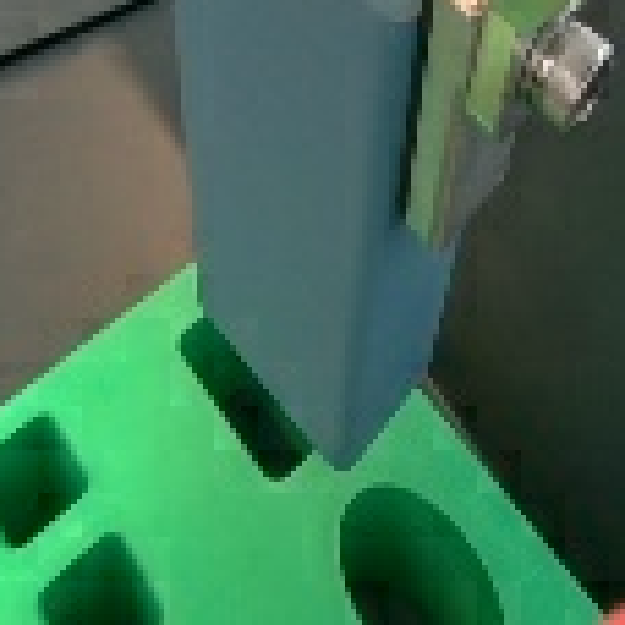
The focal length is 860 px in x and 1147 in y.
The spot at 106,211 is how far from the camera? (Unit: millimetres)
375 millimetres
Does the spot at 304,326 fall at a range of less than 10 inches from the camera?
yes
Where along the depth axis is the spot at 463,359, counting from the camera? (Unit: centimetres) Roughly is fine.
33 centimetres
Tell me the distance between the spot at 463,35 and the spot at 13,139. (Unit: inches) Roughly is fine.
13 inches
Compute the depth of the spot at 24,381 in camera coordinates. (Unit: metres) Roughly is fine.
0.33 metres
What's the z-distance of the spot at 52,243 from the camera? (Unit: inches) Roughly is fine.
14 inches
